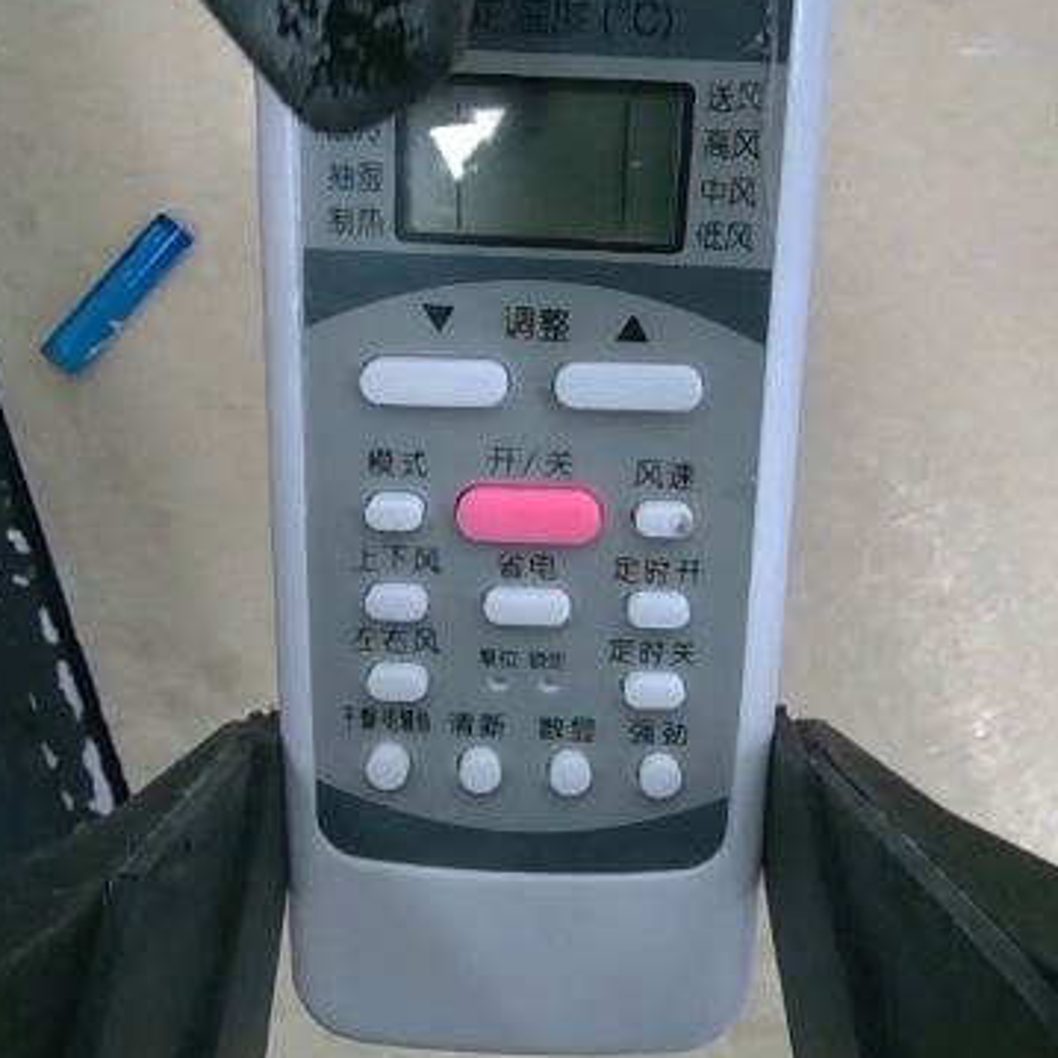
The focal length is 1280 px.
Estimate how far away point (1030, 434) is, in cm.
32.2
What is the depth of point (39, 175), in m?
0.30
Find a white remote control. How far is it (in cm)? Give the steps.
Pixel: (537, 249)
Edge pixels: (273, 408), (793, 447)
Span in pixels = sqrt((793 - 273)**2 + (447 - 408)**2) = 521 px
Real span ~ 5.1 cm
Distance from the camera = focal length * real span / span in pixels = 1280 * 5.1 / 521 = 12.5 cm
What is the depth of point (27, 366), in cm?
29.5
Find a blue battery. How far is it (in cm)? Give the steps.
Pixel: (104, 310)
Edge pixels: (58, 363), (178, 221)
Span in pixels = sqrt((178 - 58)**2 + (363 - 221)**2) = 186 px
Real span ~ 4.2 cm
Distance from the camera = focal length * real span / span in pixels = 1280 * 4.2 / 186 = 28.9 cm
